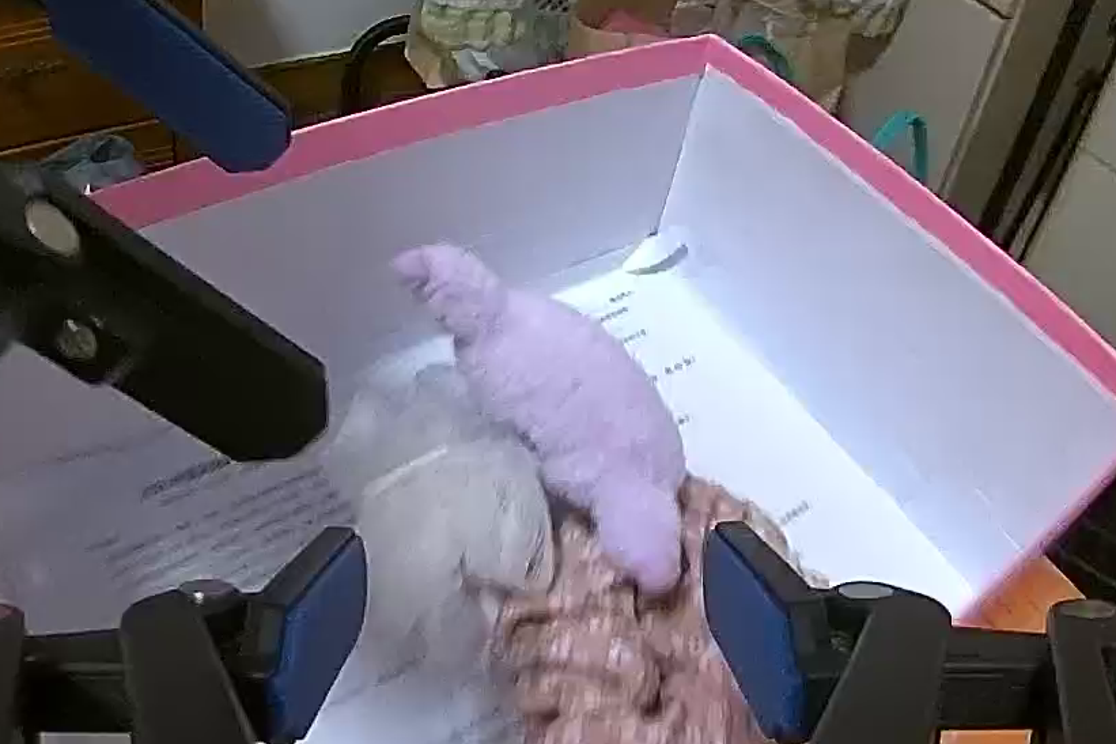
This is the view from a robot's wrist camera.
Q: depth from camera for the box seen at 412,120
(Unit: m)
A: Around 0.291 metres.
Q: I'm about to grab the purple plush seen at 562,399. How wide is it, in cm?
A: Probably around 3.7 centimetres.
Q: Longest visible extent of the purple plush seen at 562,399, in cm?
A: It measures roughly 9.8 centimetres.
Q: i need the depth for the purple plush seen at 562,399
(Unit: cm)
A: Maybe 26.5 centimetres.
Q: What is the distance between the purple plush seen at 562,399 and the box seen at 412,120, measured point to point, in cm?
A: About 9.3 centimetres.
